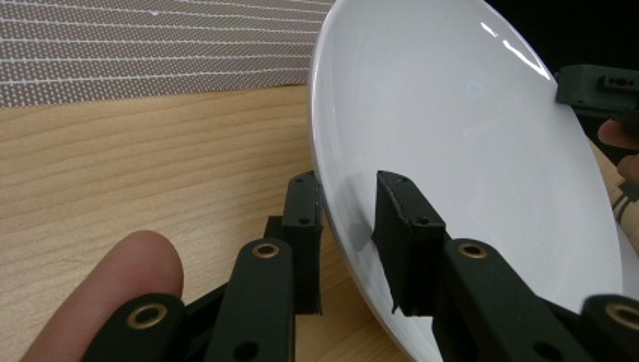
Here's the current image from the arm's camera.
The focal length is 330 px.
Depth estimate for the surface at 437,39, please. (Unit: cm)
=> I'd say 18.9cm.
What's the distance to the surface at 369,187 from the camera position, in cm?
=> About 12.6cm.
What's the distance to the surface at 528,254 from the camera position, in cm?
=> Close to 17.9cm.
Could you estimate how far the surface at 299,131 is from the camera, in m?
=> About 0.186m.
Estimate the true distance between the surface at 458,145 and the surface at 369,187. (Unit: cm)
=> About 8.5cm apart.
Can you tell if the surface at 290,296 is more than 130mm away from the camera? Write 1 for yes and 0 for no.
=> 0
